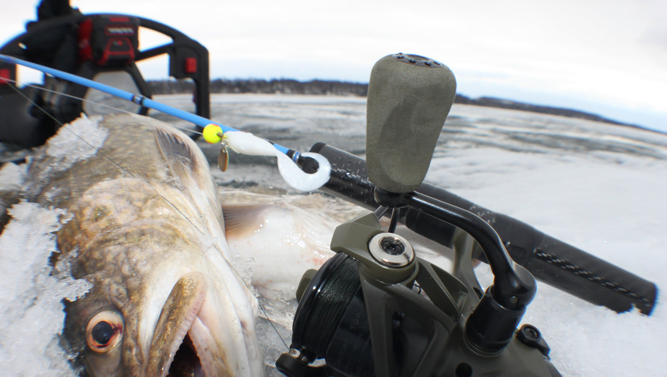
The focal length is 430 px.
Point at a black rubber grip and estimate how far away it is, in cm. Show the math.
Pixel: (513, 236)
Edges: (310, 150), (652, 302)
Size in pixels = sqrt((652 - 310)^2 + (302 - 150)^2) = 374 px
Physical size ≈ 18.8 cm
Distance = focal length * physical size / size in pixels = 430 * 18.8 / 374 = 21.6 cm
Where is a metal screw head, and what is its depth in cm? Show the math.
Pixel: (391, 250)
Edges: (368, 242), (413, 257)
Size in pixels = sqrt((413 - 368)^2 + (257 - 242)^2) = 47 px
Physical size ≈ 1.4 cm
Distance = focal length * physical size / size in pixels = 430 * 1.4 / 47 = 12.8 cm
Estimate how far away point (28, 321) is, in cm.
13.8
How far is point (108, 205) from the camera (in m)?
0.186
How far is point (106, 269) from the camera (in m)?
0.157
